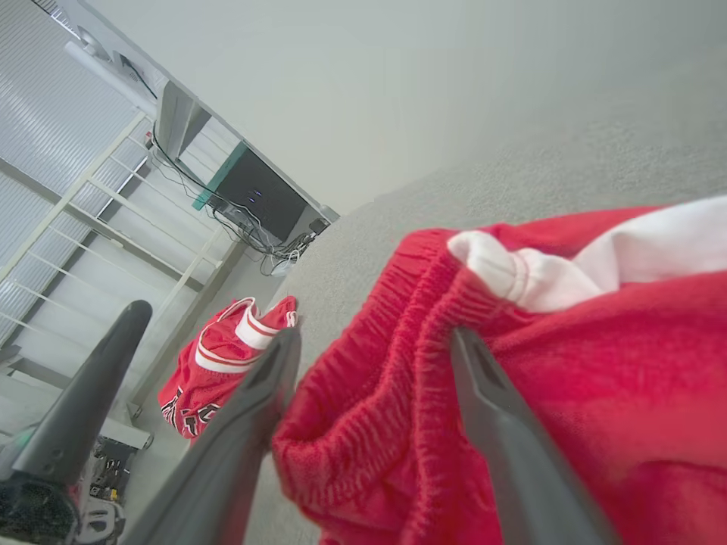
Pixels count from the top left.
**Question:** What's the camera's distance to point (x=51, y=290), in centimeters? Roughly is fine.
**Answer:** Around 251 cm.

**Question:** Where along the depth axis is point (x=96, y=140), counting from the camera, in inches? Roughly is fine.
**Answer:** 103 in.

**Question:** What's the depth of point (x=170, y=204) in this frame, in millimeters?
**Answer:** Depth: 2988 mm.

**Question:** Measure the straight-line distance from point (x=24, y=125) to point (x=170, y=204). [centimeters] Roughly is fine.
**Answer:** Straight line: 96 cm.

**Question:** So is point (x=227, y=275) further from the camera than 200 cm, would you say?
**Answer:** Yes.

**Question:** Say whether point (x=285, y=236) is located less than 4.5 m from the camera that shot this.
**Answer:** Yes.

